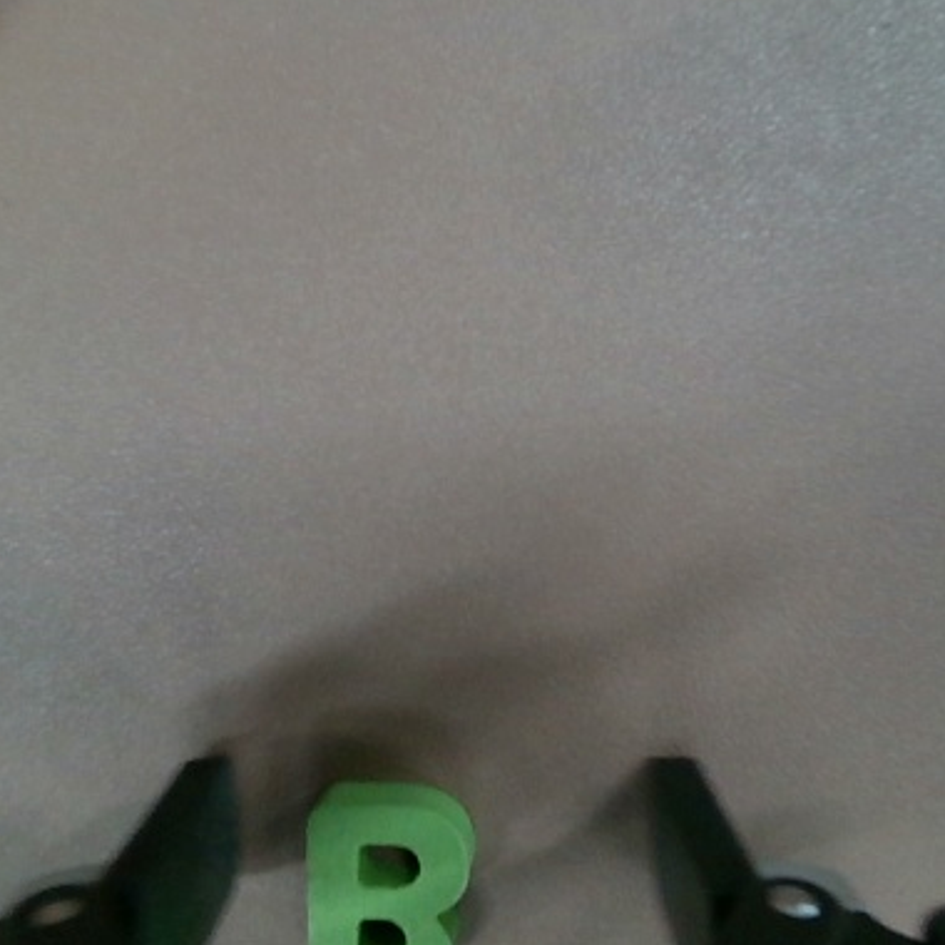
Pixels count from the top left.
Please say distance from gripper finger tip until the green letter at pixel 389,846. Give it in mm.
roughly 17 millimeters
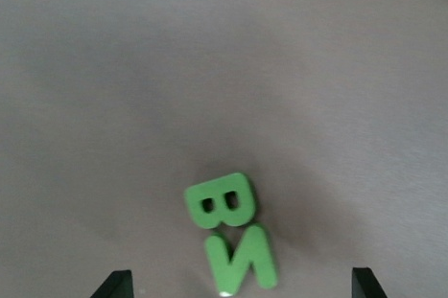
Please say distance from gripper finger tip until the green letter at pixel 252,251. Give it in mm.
roughly 15 millimeters
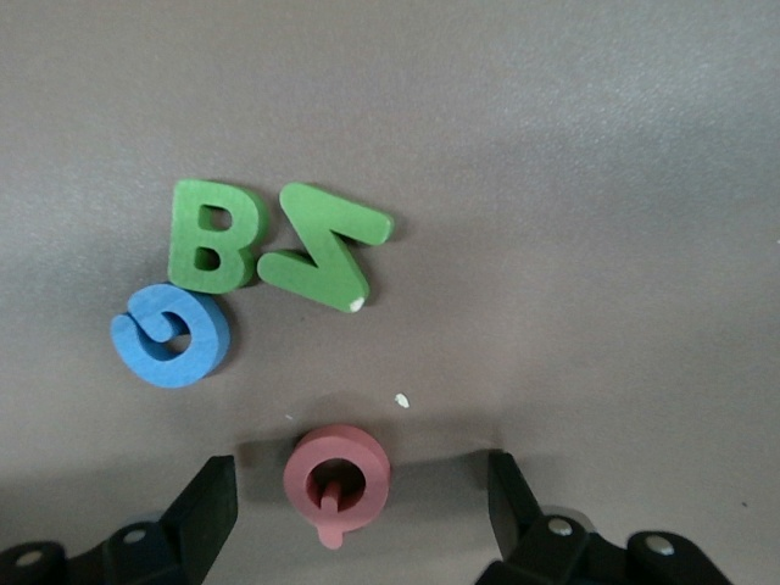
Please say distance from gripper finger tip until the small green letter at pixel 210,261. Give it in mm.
roughly 86 millimeters
